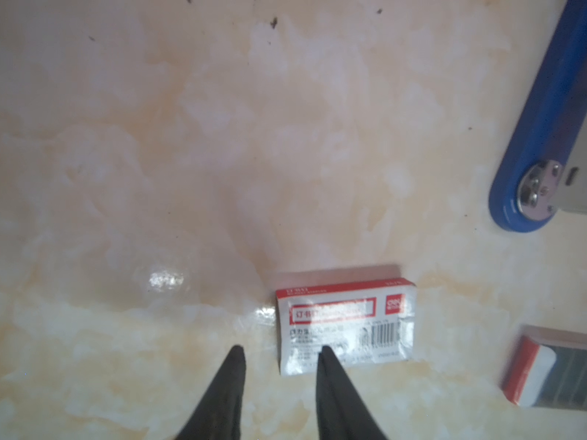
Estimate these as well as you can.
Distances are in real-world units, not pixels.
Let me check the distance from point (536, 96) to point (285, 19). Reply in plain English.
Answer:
Best guess: 126 mm.
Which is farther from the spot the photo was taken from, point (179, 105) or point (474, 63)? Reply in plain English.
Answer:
Probably point (474, 63).
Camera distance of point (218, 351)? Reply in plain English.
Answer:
Estimated at 123 mm.
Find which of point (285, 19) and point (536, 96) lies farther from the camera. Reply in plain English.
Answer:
Point (536, 96) is further away.
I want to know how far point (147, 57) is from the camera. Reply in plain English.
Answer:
About 95 mm.
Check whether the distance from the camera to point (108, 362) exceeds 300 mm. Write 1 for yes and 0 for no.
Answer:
0
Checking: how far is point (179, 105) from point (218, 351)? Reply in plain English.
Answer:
Approximately 110 mm.
